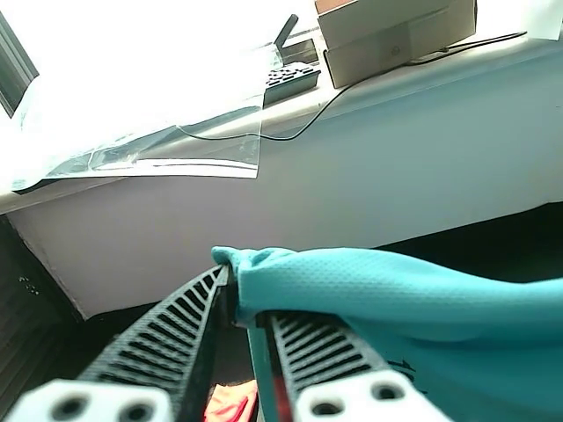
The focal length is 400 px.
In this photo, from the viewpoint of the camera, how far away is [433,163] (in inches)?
20.50

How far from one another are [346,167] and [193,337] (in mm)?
456

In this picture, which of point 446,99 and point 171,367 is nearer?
point 171,367

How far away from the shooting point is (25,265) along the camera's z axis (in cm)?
65.0

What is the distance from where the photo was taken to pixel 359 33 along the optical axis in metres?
0.45

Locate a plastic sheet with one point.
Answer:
(141,132)

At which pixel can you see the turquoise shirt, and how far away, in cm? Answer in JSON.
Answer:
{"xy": [396, 304], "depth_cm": 9.9}

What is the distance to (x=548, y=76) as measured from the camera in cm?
45.9

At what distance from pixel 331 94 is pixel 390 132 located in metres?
0.09

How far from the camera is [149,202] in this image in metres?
0.57

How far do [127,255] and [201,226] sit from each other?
0.448 feet

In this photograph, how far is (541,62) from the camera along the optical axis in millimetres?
452

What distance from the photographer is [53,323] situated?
2.268 feet

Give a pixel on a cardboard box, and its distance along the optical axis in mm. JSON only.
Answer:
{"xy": [396, 31], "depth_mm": 453}

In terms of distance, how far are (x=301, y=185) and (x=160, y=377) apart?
470mm

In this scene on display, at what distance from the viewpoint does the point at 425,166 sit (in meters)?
0.52

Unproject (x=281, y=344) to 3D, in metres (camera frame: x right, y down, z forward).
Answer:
(0.002, 0.032, 0.093)

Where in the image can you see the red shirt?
(230, 406)

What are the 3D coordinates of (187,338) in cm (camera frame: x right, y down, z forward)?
(-1.9, 3.0, 9.1)
